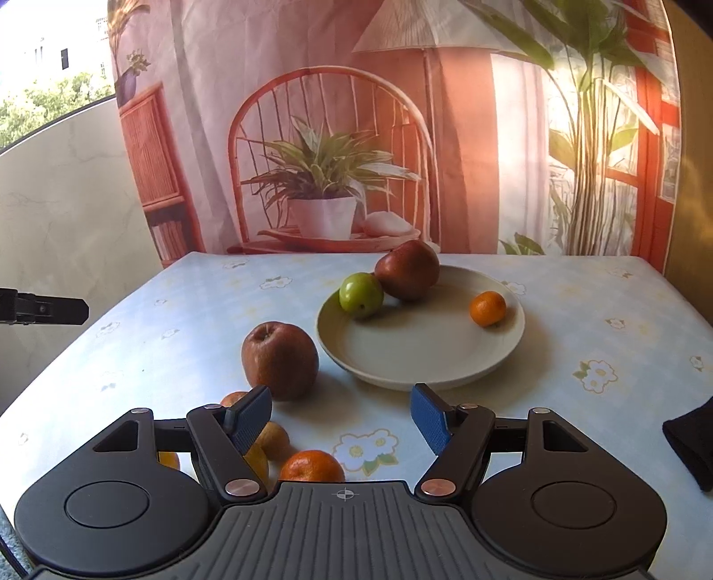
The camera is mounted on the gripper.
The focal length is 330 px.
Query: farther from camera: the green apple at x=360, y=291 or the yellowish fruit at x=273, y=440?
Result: The green apple lies farther out.
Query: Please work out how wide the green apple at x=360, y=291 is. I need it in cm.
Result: That'd be about 4.4 cm.
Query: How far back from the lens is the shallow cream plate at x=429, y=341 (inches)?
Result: 11.8 in.
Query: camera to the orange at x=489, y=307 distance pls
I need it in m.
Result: Maybe 0.285 m.
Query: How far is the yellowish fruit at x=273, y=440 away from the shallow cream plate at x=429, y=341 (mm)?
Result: Estimated: 166 mm.
